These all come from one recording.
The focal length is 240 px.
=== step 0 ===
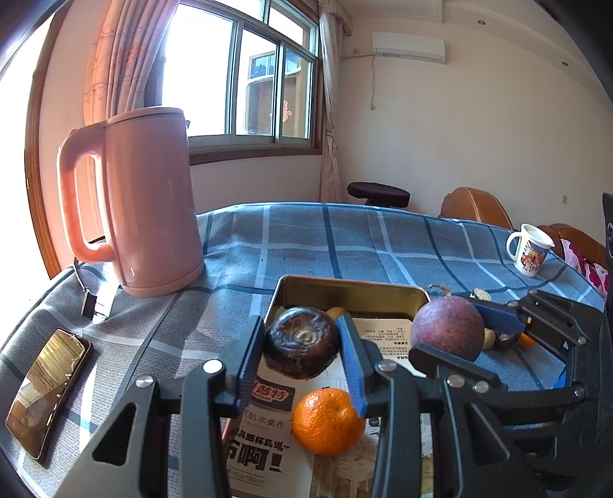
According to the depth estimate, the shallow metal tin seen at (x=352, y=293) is 22.8 cm from the camera.
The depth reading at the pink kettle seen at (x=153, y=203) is 22.5 cm.
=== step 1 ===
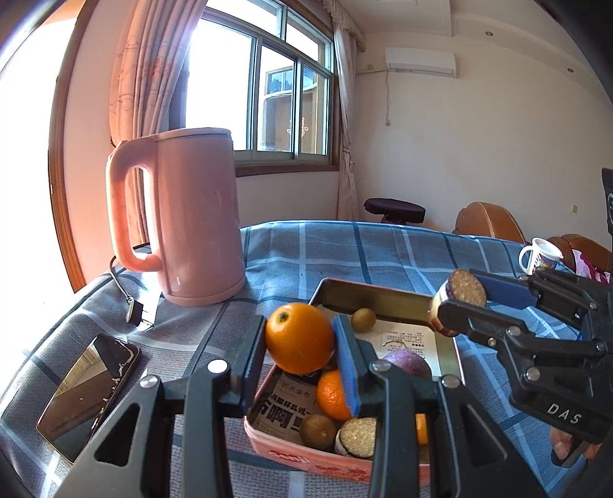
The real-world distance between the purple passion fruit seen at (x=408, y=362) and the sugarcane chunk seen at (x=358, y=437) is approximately 6.6 cm.
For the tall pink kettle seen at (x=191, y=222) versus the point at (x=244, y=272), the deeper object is the point at (x=244, y=272).
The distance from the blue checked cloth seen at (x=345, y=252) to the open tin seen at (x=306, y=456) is 33.7 cm.
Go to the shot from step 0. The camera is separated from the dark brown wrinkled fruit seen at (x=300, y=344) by 10.4 cm.
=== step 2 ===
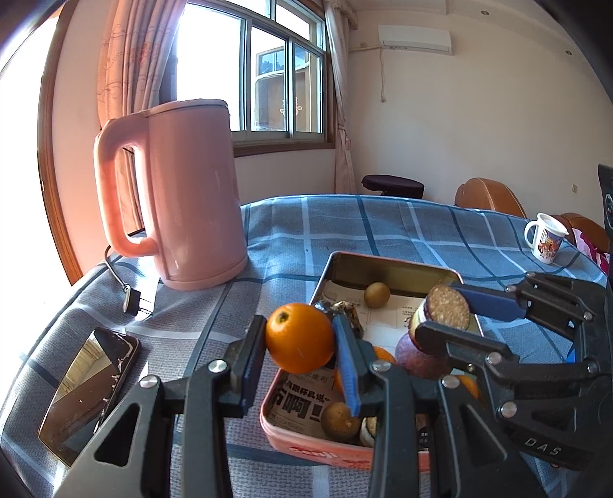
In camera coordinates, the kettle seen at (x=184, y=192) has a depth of 22.7 cm.
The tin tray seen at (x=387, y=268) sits 24.5 cm from the camera.
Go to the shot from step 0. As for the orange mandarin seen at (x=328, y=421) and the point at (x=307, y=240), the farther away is the point at (x=307, y=240).
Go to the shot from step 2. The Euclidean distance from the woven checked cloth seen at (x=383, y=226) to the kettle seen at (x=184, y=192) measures 31.1 cm.
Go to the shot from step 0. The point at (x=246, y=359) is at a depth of 8.3 cm.
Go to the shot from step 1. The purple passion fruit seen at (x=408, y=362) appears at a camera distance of 14.9 cm.
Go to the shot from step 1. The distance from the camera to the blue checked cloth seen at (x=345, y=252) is 40.3 cm.
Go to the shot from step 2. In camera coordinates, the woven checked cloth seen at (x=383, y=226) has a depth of 38.0 cm.
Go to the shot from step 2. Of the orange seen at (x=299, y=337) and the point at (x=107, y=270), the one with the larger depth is the point at (x=107, y=270).
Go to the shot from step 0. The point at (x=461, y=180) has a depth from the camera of 187.9 cm.
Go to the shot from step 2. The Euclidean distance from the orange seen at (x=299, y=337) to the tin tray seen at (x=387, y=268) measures 17.8 cm.
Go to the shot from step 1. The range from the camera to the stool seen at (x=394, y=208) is 192.0 cm.
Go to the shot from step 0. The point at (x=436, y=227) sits 40.9 cm from the camera.
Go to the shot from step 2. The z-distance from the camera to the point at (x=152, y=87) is 53.0 cm.
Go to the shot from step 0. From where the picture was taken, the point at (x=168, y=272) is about 25.9 cm away.
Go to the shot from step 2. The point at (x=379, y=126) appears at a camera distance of 210.7 cm.
